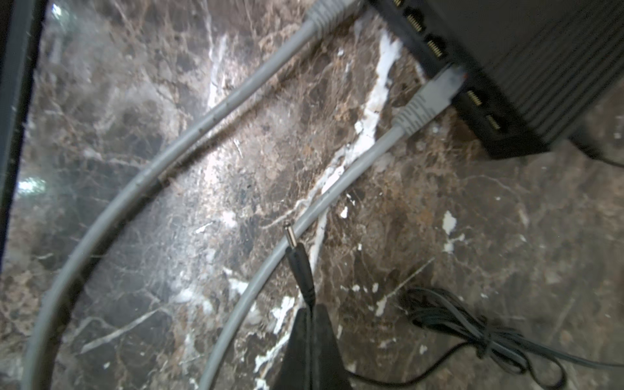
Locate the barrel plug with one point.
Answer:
(297,261)

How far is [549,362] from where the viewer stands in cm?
12.7

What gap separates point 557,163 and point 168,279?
0.709ft

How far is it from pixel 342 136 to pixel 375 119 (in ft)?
0.06

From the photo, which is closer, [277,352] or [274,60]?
[274,60]

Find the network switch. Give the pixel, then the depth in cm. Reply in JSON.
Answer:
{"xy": [506, 51], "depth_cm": 8.8}

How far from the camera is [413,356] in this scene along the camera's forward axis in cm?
12.2

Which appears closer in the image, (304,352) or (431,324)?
(304,352)

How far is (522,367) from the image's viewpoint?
4.66 inches

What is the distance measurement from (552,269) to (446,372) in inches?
3.20

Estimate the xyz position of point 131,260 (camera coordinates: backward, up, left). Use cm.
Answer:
(-11.1, -3.2, 9.2)

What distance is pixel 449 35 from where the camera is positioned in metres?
0.09

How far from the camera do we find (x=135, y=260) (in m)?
0.11

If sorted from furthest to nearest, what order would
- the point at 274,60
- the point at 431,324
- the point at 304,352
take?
the point at 431,324 → the point at 274,60 → the point at 304,352

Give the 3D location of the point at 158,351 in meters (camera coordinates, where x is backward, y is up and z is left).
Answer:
(-0.114, -0.078, 0.081)

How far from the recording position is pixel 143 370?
11.4cm

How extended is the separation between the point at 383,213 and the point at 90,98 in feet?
0.51

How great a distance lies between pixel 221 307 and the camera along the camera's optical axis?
0.376 feet

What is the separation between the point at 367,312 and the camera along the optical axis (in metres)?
0.12
